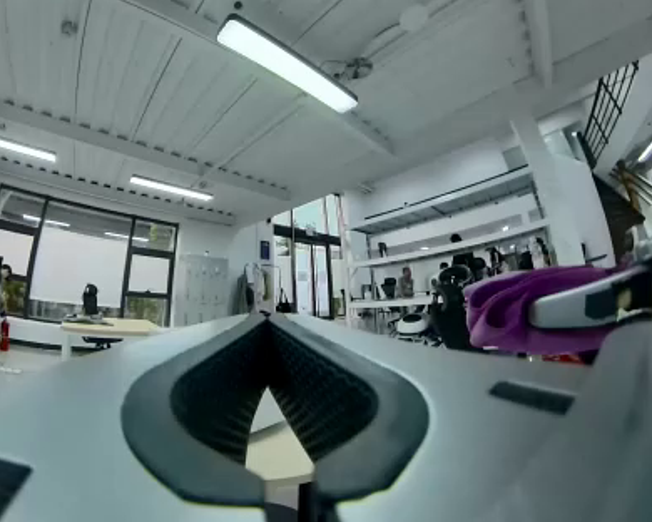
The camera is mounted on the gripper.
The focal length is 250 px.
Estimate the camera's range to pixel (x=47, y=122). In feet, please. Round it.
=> 5 feet
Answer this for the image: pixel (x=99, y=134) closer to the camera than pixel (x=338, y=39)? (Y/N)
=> N
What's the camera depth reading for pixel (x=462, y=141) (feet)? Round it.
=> 9 feet
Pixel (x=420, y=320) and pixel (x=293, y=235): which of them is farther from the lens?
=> pixel (x=293, y=235)
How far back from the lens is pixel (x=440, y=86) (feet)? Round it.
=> 7 feet
